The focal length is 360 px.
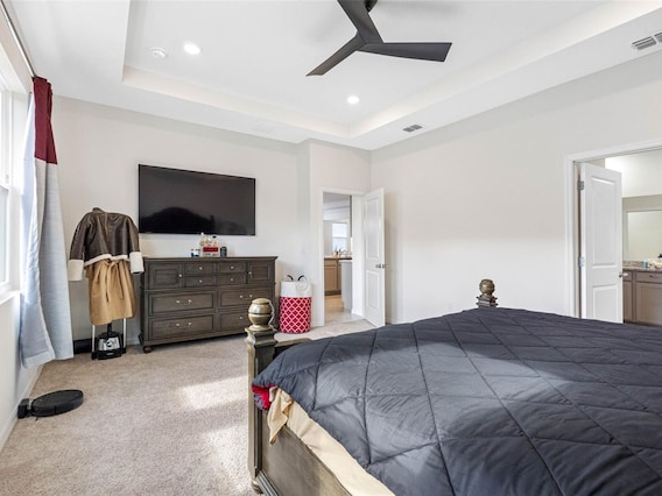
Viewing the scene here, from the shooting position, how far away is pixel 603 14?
8.33ft

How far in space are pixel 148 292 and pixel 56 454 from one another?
1.98m

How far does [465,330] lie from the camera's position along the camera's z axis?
168 centimetres

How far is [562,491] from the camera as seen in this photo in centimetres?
62

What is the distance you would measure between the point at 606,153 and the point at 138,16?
12.9ft

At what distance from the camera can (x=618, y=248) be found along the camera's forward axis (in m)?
3.58

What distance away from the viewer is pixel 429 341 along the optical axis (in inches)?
57.7

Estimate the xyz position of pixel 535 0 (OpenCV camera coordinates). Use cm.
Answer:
(142, -172, 251)

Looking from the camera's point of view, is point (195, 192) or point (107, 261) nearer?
point (107, 261)

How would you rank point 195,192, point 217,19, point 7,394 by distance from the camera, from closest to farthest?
point 7,394
point 217,19
point 195,192

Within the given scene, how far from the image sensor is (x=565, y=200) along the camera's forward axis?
3362mm

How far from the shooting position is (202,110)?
401 cm

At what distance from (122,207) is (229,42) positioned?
2.19m

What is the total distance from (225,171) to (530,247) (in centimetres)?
369

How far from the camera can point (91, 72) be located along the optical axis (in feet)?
10.5

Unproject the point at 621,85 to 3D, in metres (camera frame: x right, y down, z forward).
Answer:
(2.42, -1.35, 3.01)

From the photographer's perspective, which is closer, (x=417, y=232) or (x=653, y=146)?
(x=653, y=146)

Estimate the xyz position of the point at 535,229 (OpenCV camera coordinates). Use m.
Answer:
(2.04, -0.18, 3.59)

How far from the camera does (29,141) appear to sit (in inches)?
103

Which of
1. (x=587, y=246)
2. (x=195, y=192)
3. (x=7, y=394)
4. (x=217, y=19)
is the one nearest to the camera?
(x=7, y=394)

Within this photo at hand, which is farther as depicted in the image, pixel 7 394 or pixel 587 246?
pixel 587 246

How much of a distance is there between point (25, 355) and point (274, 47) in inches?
118

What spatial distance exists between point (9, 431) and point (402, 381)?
2.47 meters
